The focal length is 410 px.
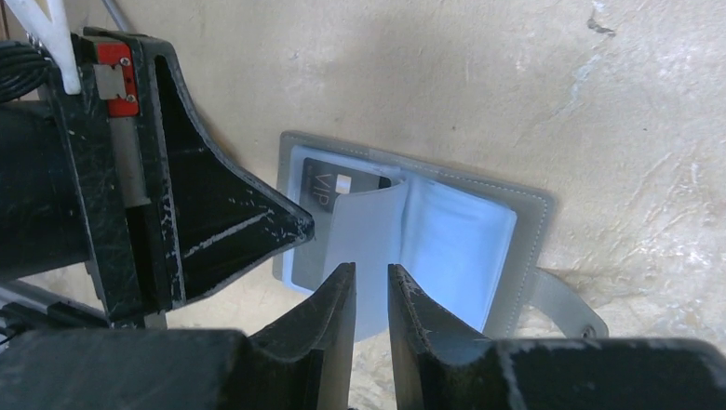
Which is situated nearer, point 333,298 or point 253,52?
point 333,298

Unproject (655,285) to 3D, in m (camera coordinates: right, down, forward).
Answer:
(0.140, 0.039, 0.187)

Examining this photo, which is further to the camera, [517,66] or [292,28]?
[292,28]

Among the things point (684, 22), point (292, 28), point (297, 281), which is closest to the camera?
point (684, 22)

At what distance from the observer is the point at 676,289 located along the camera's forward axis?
0.184m

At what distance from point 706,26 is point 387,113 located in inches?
5.56

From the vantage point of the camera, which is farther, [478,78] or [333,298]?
[478,78]

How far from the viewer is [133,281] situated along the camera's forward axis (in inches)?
5.18

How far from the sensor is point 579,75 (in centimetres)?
17.8

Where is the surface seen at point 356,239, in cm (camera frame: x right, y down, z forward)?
(-0.3, 1.7, 20.6)

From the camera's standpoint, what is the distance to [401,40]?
8.14 inches

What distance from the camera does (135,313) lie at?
0.134m

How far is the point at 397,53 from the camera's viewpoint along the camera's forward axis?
0.687 feet

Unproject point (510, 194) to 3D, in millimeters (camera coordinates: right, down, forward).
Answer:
(75, -5, 204)

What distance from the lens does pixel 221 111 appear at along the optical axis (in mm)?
268

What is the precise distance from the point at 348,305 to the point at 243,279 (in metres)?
0.214

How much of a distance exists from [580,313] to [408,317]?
0.128 meters

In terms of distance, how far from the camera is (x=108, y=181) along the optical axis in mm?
117

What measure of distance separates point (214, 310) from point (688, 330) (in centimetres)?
31.0

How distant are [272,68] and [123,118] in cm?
14.0

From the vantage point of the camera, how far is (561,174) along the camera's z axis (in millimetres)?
192

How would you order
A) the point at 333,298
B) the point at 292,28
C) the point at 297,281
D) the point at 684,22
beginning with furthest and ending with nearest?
the point at 297,281 → the point at 292,28 → the point at 684,22 → the point at 333,298
